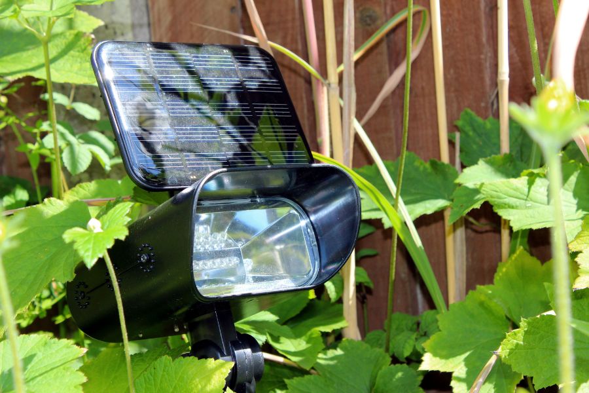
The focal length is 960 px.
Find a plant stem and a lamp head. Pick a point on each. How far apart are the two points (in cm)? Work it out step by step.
Plant stem: pixel (52, 116), depth ≈ 62.9 cm
Lamp head: pixel (216, 188), depth ≈ 51.8 cm
Offset across the image ≈ 12.6 cm
Depth offset = 62.9 - 51.8 = 11.1 cm
Straight-line distance = sqrt(offset across the image^2 + depth offset^2) = sqrt(12.6^2 + 11.1^2) = 16.8 cm
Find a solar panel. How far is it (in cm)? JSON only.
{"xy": [196, 110], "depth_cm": 54.9}
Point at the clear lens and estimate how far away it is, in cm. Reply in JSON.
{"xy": [252, 247], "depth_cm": 53.9}
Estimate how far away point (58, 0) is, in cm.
60.2
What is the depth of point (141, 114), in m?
0.527
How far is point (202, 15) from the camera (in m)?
0.852
